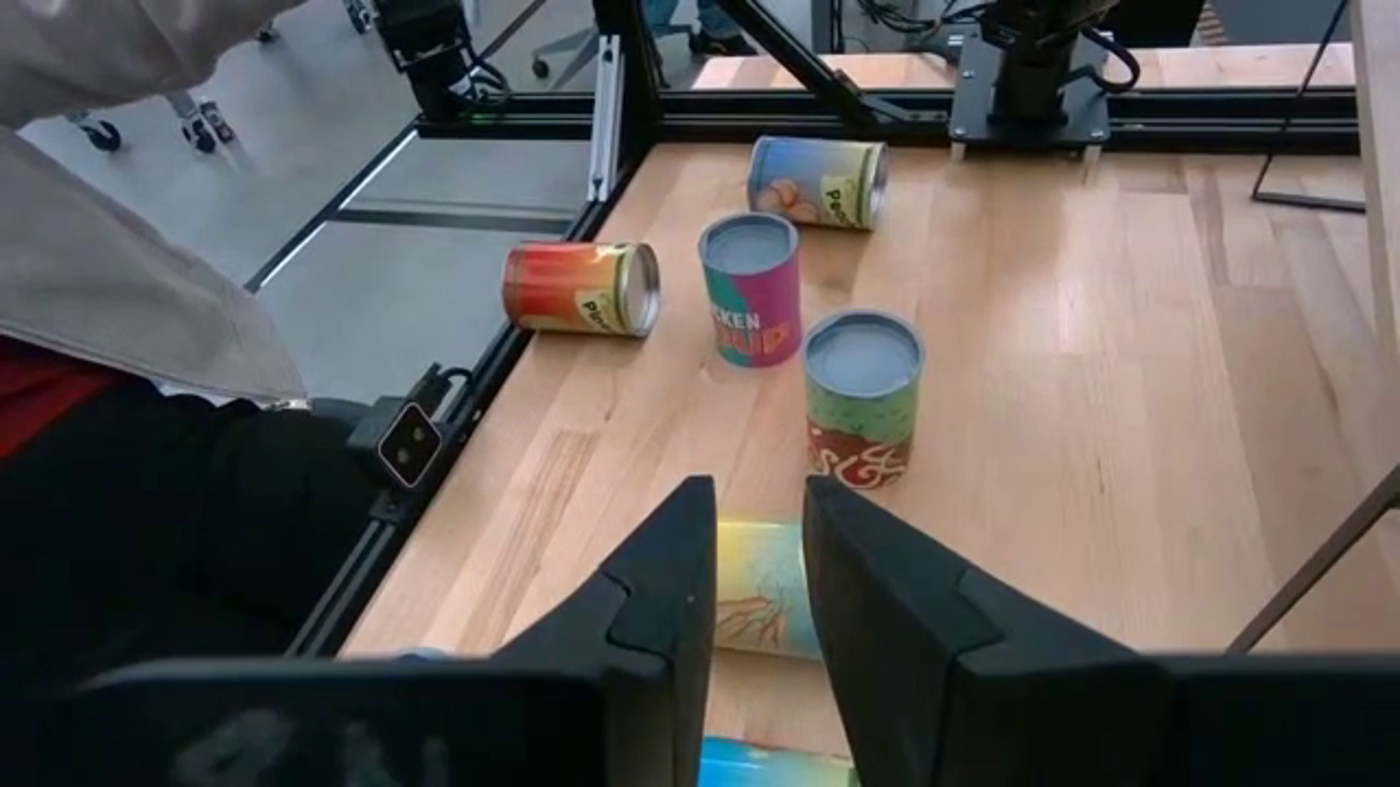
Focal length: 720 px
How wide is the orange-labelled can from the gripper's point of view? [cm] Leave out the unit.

6.2

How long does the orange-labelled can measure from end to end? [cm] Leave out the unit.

11.3

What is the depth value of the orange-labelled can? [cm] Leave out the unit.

49.8

